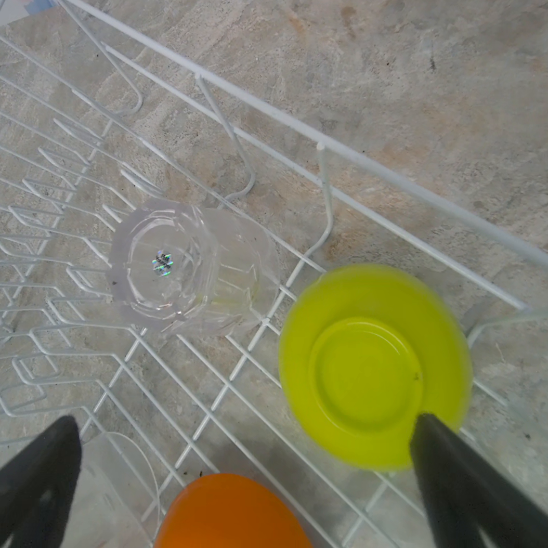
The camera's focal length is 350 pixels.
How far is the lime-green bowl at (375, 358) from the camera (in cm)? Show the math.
Real size ≈ 9.7 cm
Edge pixels: (299, 421), (447, 309)
Size in pixels = √((447 − 299)² + (421 − 309)²) = 186 px
Depth = focal length × real size ÷ size in pixels = 350 × 9.7 ÷ 186 = 18.3 cm
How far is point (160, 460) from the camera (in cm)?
28.6
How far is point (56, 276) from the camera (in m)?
0.364
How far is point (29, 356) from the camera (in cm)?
35.5
